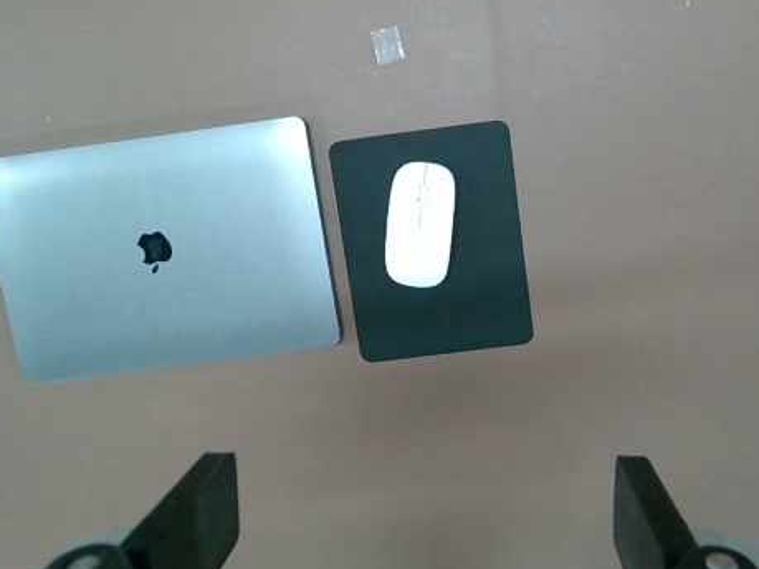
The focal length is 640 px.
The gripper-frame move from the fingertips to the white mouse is 0.032 metres left, 0.039 metres up and 0.412 metres forward.
